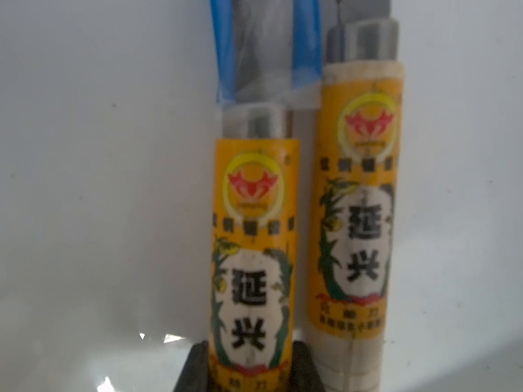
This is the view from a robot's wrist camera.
### How far is the wood-handled sickle near x=253, y=246 from where the fingertips are in centimetres?
4.8

